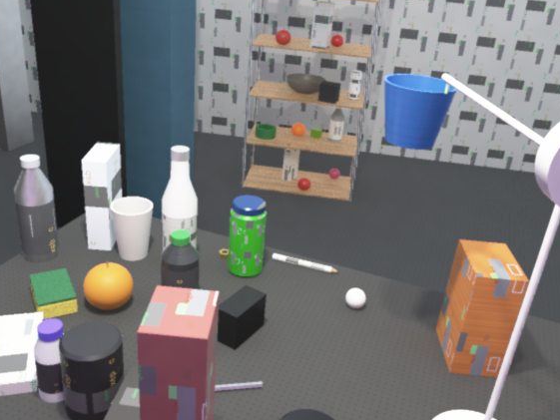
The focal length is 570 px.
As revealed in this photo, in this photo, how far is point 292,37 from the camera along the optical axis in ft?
9.258

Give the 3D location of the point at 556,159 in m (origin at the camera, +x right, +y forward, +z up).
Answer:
(0.176, 0.366, 0.032)

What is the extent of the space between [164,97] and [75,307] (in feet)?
4.683

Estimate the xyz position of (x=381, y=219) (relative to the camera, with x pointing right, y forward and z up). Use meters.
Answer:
(0.479, 2.688, -0.047)

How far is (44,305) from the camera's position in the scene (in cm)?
87.6

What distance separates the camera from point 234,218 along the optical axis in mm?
995

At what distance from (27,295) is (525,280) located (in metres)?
0.768

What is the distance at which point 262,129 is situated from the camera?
9.280 ft

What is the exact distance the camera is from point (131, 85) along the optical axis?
2229mm

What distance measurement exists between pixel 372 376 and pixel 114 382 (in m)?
0.367

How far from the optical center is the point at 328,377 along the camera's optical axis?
32.53 inches

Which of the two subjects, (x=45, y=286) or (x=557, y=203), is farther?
(x=45, y=286)

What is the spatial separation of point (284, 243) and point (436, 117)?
1.748 metres

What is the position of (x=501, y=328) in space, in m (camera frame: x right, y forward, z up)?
(0.317, 0.817, -0.170)

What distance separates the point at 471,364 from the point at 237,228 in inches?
17.16

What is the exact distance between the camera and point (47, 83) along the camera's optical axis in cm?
209.2

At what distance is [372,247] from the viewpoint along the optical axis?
2.439 m

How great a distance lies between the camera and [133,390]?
691 millimetres

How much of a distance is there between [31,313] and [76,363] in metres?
0.246

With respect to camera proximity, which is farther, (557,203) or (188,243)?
(188,243)
